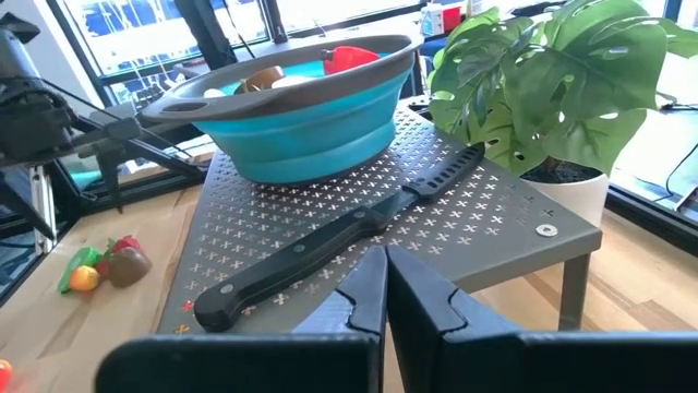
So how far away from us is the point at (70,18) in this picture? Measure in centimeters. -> ~289.4 cm.
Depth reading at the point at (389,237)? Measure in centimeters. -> ~19.6 cm.
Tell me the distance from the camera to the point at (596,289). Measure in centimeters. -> ~30.2 cm.
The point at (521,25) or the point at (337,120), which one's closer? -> The point at (337,120).
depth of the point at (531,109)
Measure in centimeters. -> ~23.8 cm.
